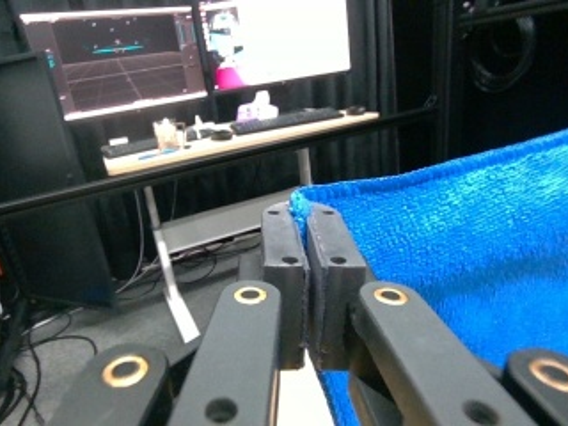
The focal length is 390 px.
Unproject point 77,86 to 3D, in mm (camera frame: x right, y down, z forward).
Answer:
(-728, -447, 1305)

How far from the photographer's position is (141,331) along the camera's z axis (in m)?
1.560

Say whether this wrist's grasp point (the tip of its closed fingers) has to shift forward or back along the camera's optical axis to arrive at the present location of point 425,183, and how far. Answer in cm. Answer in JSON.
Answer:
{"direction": "forward", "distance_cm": 6.2}

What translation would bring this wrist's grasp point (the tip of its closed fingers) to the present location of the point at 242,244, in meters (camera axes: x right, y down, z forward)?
(-0.244, 0.170, 2.088)

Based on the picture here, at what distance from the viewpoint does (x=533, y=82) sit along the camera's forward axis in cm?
127.1

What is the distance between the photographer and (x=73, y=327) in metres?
1.627

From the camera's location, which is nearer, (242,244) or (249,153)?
(249,153)

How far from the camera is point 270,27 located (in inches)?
62.61

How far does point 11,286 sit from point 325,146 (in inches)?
70.88

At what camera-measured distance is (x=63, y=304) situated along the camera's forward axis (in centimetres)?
163.2

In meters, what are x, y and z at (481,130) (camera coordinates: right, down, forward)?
(0.726, -0.304, 1.462)

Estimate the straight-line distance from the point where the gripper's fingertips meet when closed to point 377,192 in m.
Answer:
0.071

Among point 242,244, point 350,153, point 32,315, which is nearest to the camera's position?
point 32,315

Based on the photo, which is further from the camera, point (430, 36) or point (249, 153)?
point (430, 36)

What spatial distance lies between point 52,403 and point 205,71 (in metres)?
1.338

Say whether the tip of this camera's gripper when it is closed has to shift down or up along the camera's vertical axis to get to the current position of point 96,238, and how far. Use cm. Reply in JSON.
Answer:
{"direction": "down", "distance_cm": 8.8}

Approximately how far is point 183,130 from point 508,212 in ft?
3.969

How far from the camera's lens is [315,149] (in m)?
2.354

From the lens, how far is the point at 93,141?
5.662 feet

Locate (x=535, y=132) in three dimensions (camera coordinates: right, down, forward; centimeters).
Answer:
(81.9, -26.4, 130.6)

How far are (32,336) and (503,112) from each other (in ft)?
6.739

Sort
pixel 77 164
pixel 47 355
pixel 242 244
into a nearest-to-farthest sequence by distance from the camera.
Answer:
pixel 77 164
pixel 47 355
pixel 242 244

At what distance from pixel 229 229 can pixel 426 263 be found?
164.0 cm

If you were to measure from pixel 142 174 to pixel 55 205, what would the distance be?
22.3cm

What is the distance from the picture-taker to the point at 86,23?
1.285 meters

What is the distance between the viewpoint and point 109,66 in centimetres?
135.3

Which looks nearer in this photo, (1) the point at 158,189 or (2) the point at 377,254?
(2) the point at 377,254
